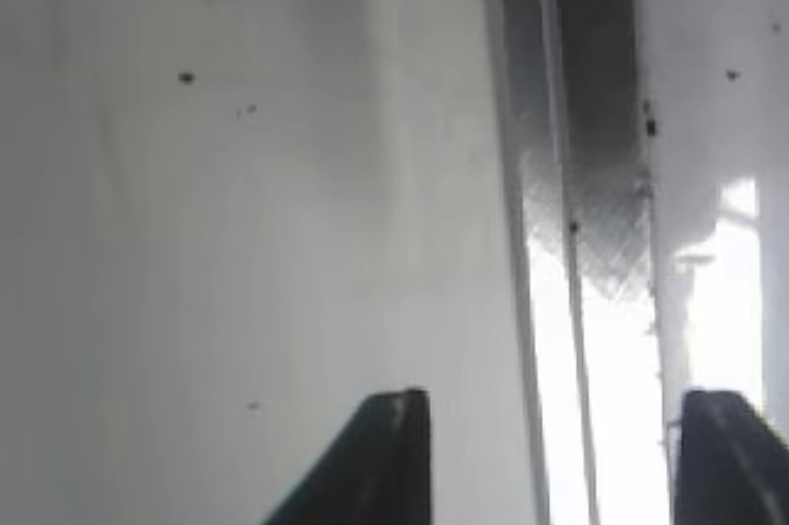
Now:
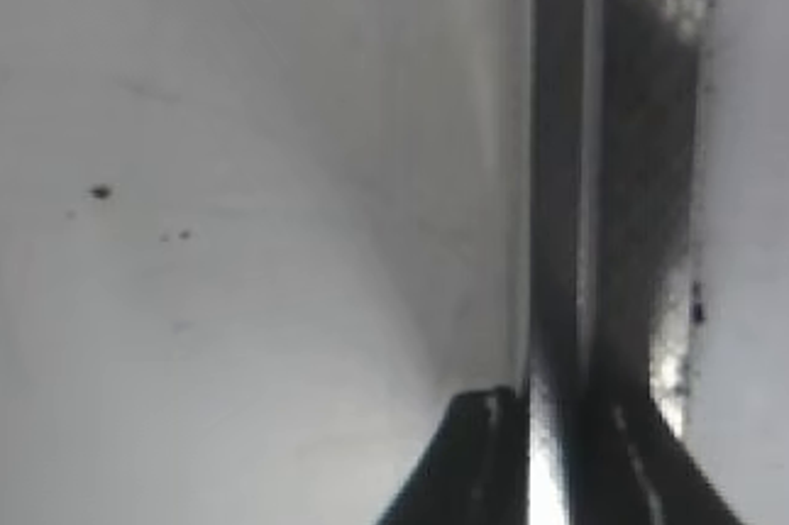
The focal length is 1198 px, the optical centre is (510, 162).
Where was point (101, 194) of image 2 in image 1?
[186, 79]
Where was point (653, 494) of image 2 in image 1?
on the gripper
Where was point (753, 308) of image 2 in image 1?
[702, 130]
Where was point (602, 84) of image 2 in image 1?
out of view
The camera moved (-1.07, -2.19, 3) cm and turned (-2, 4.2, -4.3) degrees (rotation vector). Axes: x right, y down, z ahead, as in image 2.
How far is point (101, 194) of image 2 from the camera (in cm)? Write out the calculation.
Match in image 1: (186, 79)
Lens distortion: small
With the camera's turn undone = (186, 79) rotated by (2, -4.2, 4.3) degrees = (97, 6)
Parallax in y = 6 - 194 = -188 px
Pixels from centre = 6 - 162 = -156 px
Depth = (focal length · move down - pixels from centre · move ahead) / parallax = (1198 · (-2.19) - (-156) · 3) / (-188) = (-2623.62 - (-468)) / (-188) = -2155.62 / (-188) = 11.5 cm
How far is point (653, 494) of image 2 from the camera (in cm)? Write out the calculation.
Match in image 1: it moves with the camera, so can't triangulate
Depth by eye ≈ 9.5 cm
